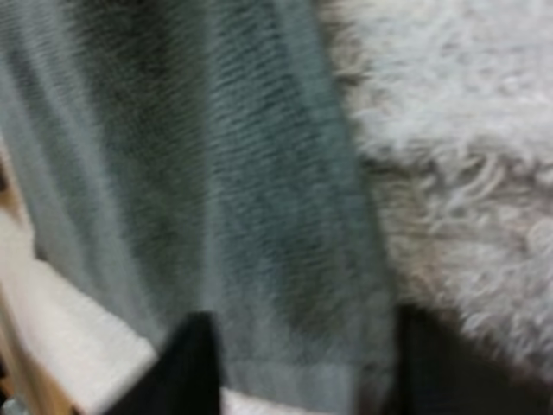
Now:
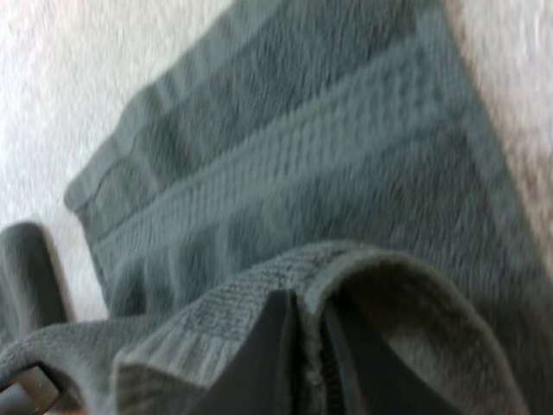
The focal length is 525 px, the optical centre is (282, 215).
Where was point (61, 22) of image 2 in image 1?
out of view
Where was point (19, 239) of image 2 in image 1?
out of view
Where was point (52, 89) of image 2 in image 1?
out of view
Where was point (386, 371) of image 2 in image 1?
on the gripper
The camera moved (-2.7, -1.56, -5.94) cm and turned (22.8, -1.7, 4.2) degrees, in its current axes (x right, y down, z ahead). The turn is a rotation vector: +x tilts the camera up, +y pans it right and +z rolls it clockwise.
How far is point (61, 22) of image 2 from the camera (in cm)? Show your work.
Match in image 1: out of view, so can't triangulate
Estimated depth ≈ 30.7 cm
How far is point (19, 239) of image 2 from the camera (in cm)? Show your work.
Match in image 1: out of view, so can't triangulate
Estimated depth ≈ 39.4 cm
